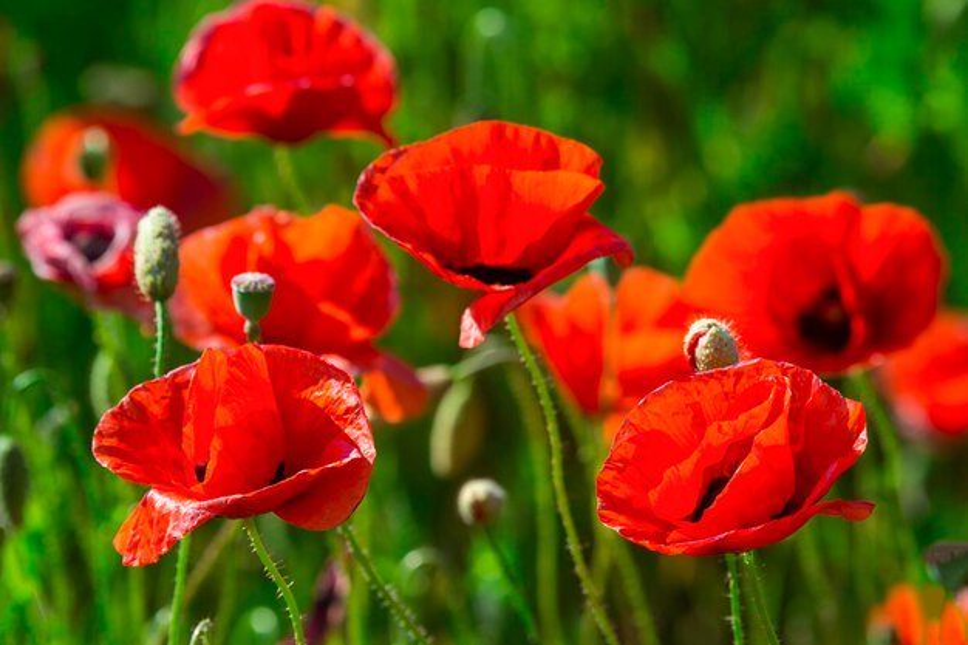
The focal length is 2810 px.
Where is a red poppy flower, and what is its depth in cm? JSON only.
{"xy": [238, 444], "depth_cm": 58.9}
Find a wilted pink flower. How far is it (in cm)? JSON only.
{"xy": [85, 248], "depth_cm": 75.7}
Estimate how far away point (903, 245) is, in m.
0.734
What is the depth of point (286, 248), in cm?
68.4
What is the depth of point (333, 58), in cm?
76.9
